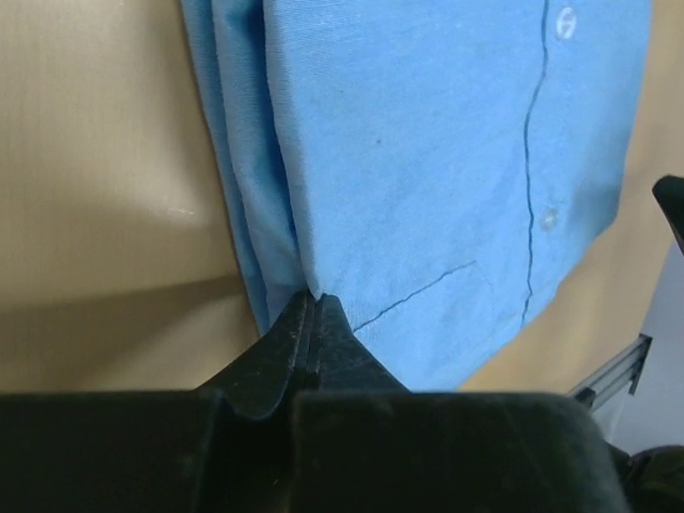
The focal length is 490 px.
Kindly provide the distance between the point at 36,48 and the point at 173,175. I need it in centimeters. A rough figure will do. Reply in plain English.
4 centimetres or so.
From where the camera sits, does the point at 173,175 lie nearer than the point at 568,324? Answer yes or no.
yes
How far off is the point at 214,150 from whoever took this picture (centimeters)? A rough figure will do. Reply in plain English.
The point at 214,150 sits about 13 centimetres away.
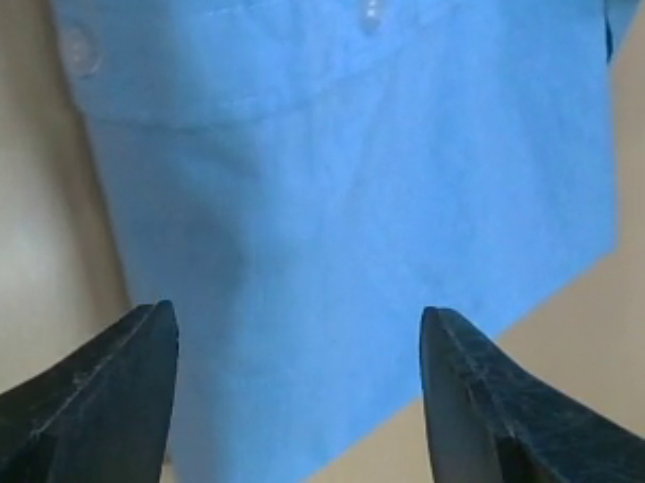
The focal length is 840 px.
Kindly provide the distance between the point at 252,207 and the point at 543,60. I need it in centimeters. A rough figure will do. Reply in plain English.
13 centimetres or so.
From where the camera sits, does the point at 111,437 lie nearer than the point at 239,318? Answer yes or no.
yes
How far off is the point at 201,218 from whoever took this picture (centimeters)? A rough figure will do. Reply in plain English.
The point at 201,218 sits about 21 centimetres away.
